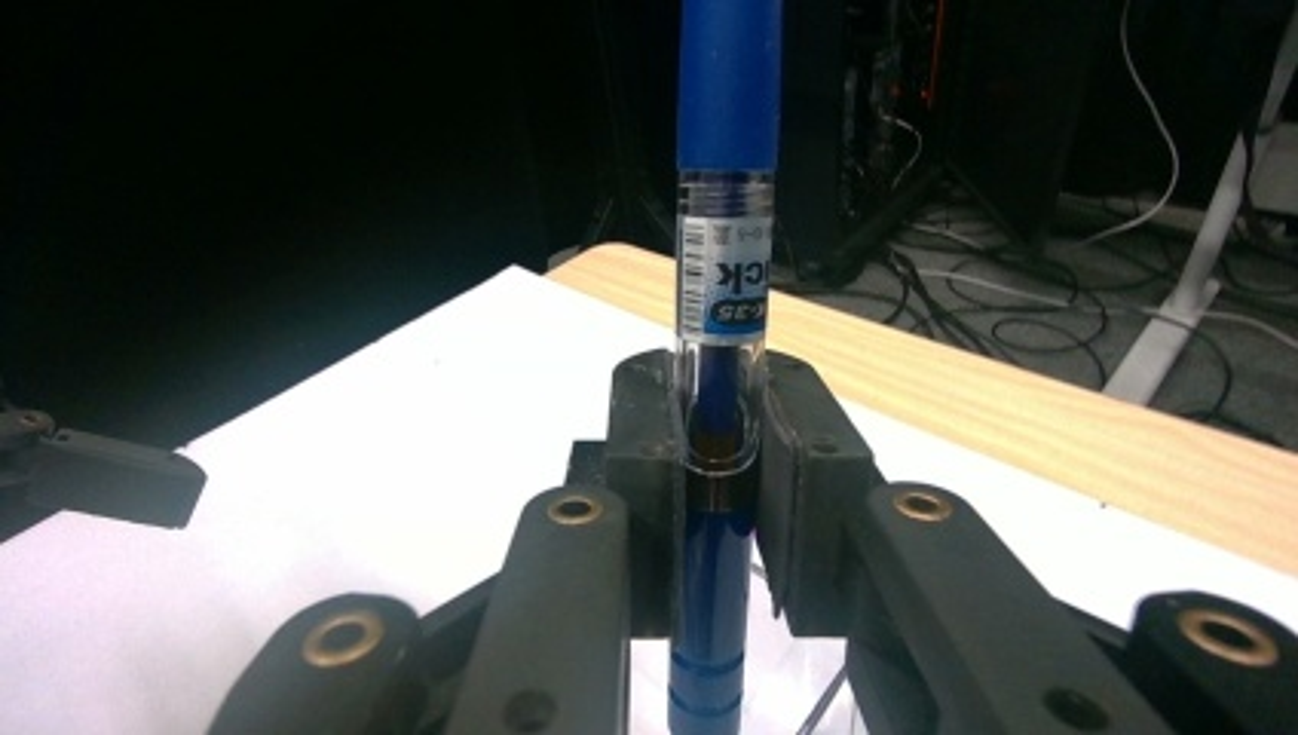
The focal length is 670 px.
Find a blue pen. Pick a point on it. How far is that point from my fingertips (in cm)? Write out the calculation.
Where the fingertips would meet: pixel (699, 417), depth ≈ 11.2 cm
Blue pen: pixel (727, 124), depth ≈ 8.0 cm
Forward = object depth - fingertip depth = 8.0 - 11.2 = -3.2 cm
Right of the fingertips ≈ 0.1 cm
Down from the fingertips ≈ -3.8 cm
Distance = sqrt(forward^2 + right^2 + down^2) = sqrt((-3.2)^2 + 0.1^2 + (-3.8)^2) = 5.0 cm
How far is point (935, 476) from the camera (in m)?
0.29
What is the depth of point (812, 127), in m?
1.46
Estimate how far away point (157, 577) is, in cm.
29.7
